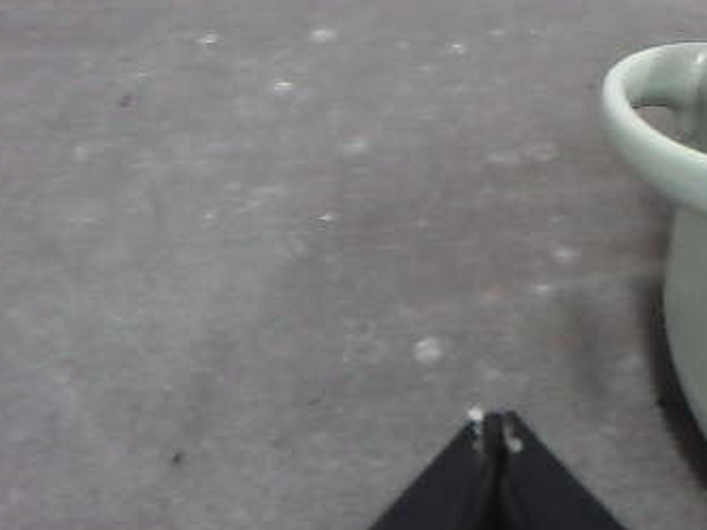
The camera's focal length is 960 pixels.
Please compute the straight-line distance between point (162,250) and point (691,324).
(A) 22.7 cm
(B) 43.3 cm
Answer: (A) 22.7 cm
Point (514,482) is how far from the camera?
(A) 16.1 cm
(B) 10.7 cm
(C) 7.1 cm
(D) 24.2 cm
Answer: (B) 10.7 cm
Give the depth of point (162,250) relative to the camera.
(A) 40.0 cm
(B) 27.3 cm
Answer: (A) 40.0 cm
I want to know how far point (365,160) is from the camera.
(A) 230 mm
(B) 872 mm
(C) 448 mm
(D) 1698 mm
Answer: (C) 448 mm
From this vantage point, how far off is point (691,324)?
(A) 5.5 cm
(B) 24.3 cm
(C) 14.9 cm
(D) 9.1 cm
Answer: (B) 24.3 cm
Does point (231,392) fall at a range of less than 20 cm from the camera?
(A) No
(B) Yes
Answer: (A) No
